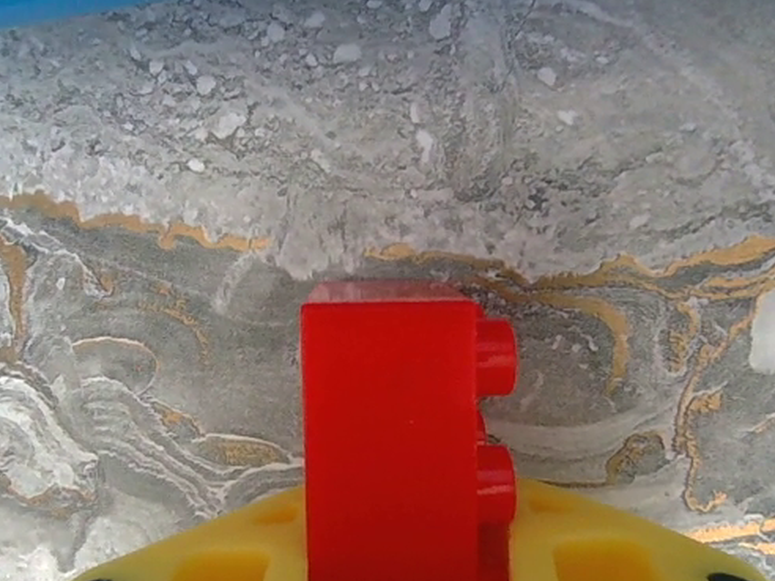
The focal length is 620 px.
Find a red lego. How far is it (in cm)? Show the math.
Position in the image: (402, 356)
Opposite edges: (306, 468), (511, 468)
Size in the image = 511 - 306 = 205 px
Actual size ≈ 2.4 cm
Distance = focal length · actual size / size in the image = 620 · 2.4 / 205 = 7.3 cm
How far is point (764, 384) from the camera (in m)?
0.09
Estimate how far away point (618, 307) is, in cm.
9.3
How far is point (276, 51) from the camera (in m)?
0.10
